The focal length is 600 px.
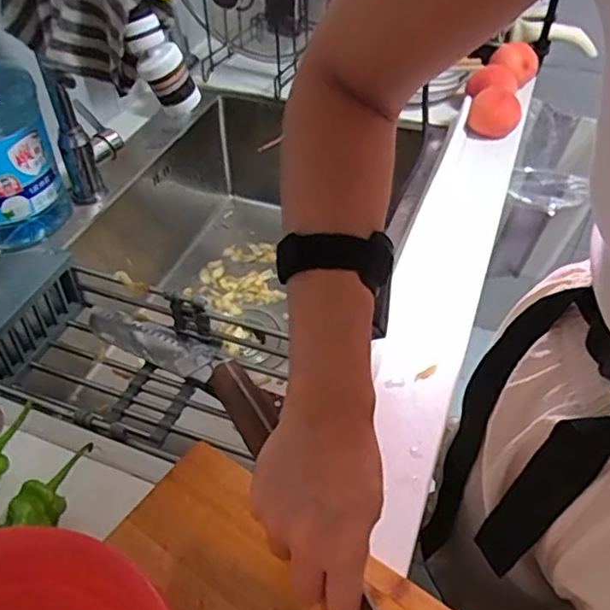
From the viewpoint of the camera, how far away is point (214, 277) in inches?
37.97

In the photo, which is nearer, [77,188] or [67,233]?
[67,233]

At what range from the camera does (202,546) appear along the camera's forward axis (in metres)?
0.447

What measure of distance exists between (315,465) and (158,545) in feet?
0.591

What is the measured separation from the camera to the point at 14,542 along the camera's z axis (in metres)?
0.381

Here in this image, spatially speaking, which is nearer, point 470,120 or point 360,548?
point 360,548

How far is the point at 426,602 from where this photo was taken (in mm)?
424

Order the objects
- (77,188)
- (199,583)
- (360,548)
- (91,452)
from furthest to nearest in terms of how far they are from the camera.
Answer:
(77,188), (91,452), (199,583), (360,548)

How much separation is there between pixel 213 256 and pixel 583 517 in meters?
0.751

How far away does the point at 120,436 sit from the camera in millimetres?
547

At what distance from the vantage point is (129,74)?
1.910ft

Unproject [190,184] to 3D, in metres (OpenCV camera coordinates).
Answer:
(-0.189, -0.200, 0.986)

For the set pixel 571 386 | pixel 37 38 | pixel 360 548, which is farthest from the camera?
pixel 37 38

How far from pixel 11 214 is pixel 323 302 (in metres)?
0.476

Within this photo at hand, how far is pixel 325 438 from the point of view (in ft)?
1.132

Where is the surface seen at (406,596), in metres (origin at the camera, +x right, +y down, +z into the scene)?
(0.070, 0.204, 0.425)

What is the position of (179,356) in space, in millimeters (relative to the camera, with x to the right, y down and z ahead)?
(-144, 59, 682)

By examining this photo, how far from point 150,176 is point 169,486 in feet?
1.698

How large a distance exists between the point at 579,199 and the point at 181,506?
0.769m

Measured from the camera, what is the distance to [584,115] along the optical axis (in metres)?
1.056

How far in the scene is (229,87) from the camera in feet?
3.282

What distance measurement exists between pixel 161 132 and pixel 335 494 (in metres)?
0.704

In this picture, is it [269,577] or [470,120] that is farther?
[470,120]
